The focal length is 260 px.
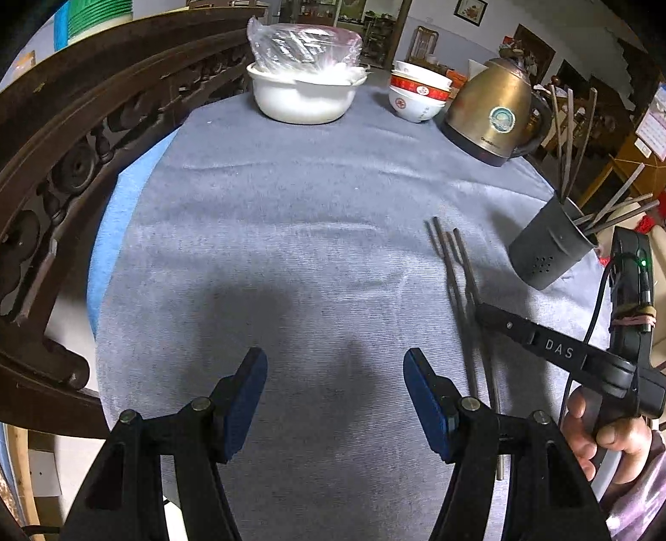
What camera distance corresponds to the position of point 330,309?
7.52 inches

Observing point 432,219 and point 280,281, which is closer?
point 280,281

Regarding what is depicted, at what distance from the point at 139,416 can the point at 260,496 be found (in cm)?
10.8

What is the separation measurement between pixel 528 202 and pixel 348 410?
0.47 meters

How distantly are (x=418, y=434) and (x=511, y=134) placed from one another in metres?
0.50

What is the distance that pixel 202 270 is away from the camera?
188mm

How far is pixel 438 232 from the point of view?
261 millimetres

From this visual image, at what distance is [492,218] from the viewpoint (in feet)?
1.00

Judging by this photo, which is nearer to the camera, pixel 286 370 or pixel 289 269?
pixel 286 370

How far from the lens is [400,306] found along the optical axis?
0.20 m

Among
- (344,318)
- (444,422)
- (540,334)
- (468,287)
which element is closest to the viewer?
(444,422)

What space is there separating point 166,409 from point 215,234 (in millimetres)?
145

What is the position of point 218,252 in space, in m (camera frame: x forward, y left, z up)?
(0.200, 0.093, 0.016)

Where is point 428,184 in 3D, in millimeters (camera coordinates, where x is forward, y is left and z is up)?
(311, -123, 112)

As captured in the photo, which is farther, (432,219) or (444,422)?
(432,219)

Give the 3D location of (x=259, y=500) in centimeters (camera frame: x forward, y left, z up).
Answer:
(11.0, 4.5, -14.0)

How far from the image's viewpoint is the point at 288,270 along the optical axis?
20.3 centimetres

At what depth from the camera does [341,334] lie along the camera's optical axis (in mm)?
182

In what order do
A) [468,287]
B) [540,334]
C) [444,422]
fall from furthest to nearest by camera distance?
[468,287] > [540,334] > [444,422]

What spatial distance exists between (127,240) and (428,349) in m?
0.28

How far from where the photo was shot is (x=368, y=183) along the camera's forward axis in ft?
0.93

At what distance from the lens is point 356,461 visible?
0.13 metres

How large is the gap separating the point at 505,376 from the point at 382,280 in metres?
0.14
